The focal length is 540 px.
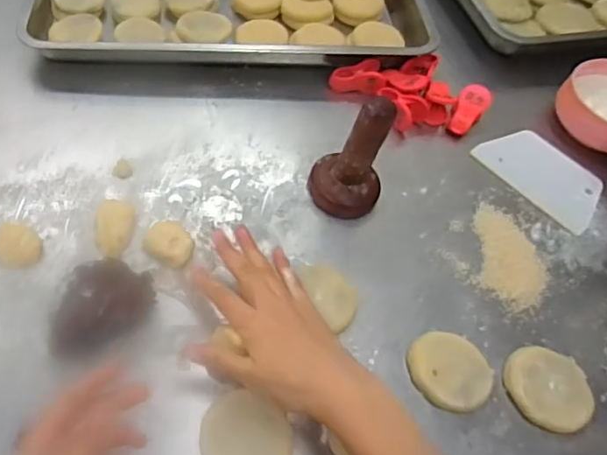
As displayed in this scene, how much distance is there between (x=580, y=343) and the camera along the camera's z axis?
1.784 ft

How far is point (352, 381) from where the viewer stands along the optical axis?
15.62 inches

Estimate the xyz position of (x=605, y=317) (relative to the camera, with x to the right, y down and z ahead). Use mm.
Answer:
(256, 76, 562)

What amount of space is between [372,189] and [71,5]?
440 millimetres

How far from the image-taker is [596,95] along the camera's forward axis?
678 mm

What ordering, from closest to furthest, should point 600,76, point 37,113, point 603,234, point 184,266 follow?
1. point 184,266
2. point 37,113
3. point 603,234
4. point 600,76

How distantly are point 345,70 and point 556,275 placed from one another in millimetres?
296

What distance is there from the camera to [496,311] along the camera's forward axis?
53.7 centimetres

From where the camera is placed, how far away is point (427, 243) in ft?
1.824

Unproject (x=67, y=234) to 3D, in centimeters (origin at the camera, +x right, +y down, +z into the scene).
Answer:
(-22.6, 0.8, 47.7)

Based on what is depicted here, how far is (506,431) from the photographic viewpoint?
0.486 meters

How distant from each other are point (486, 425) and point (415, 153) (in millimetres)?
275

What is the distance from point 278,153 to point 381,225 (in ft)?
0.419

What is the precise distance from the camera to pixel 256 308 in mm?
430

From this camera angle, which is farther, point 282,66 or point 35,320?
point 282,66

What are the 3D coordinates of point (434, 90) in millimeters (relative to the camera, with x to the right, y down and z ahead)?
(137, -155, 634)

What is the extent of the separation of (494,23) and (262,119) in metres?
0.314

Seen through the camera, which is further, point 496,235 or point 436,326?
point 496,235

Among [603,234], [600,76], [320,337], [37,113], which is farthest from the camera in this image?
[600,76]

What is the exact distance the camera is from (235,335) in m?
0.419

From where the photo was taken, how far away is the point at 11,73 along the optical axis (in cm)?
55.7

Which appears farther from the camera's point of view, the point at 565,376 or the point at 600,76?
the point at 600,76

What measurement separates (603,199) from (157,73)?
1.619ft
